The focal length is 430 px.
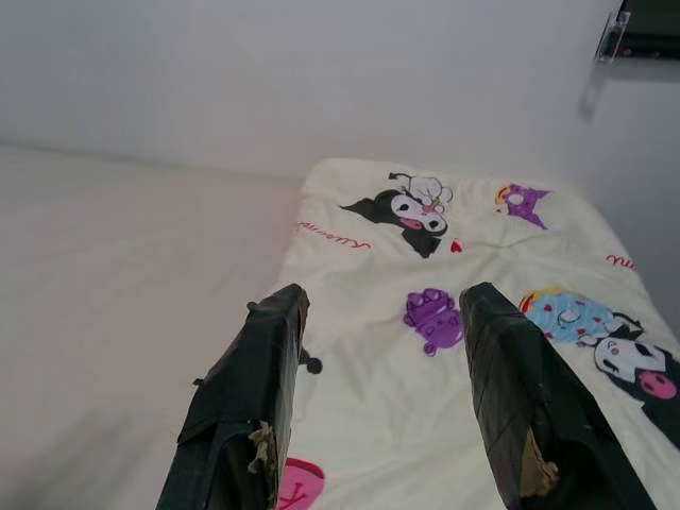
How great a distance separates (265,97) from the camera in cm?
90.3

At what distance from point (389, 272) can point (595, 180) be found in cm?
52.0

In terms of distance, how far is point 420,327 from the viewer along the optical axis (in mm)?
582

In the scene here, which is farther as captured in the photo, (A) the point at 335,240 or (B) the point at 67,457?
(A) the point at 335,240

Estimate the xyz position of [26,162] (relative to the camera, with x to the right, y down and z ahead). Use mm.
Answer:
(-741, -204, 1008)

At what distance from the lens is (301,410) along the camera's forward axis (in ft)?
1.52

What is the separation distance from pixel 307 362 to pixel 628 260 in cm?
60.0

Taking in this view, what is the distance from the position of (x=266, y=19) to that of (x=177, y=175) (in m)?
0.39

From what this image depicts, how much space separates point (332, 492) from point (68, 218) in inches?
29.42

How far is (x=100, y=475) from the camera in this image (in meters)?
0.45

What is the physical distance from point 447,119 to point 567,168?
26.2cm

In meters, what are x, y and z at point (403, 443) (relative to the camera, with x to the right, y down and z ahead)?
(0.063, 0.200, 0.441)

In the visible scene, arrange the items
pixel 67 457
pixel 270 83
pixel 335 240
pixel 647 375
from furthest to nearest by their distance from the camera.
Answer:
pixel 270 83 > pixel 335 240 > pixel 647 375 > pixel 67 457

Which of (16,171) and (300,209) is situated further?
(16,171)

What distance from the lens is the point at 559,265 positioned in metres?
0.71

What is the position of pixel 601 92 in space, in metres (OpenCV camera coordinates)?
(0.485, -0.291, 0.802)

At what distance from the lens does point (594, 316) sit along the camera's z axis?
616 millimetres

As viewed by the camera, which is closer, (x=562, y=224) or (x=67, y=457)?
(x=67, y=457)

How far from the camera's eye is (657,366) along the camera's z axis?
0.56 metres

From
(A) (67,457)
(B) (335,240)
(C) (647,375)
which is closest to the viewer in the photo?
(A) (67,457)

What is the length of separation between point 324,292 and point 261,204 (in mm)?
361

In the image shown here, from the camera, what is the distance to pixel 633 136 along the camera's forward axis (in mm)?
825

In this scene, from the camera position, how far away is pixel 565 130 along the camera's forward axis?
0.83 metres
